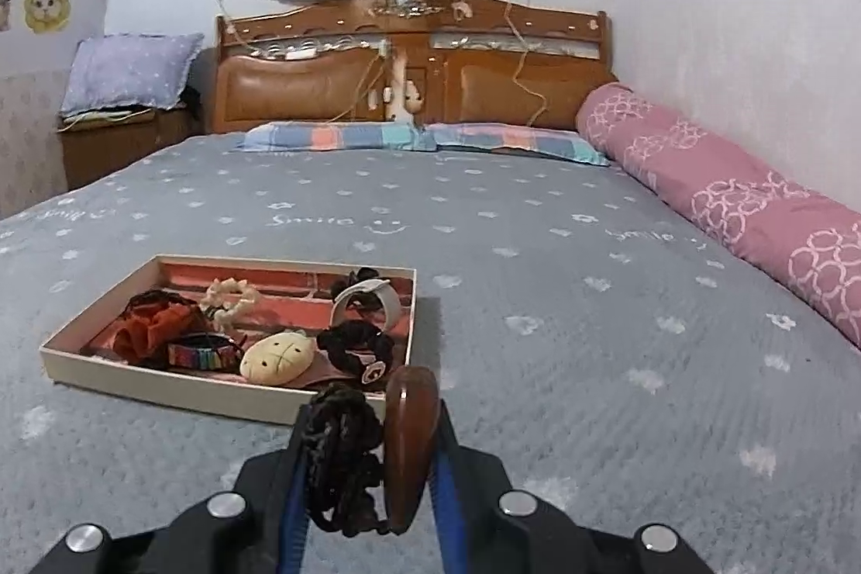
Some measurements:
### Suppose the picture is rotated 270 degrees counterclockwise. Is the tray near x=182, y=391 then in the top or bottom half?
top

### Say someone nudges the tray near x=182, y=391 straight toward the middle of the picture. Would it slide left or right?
right

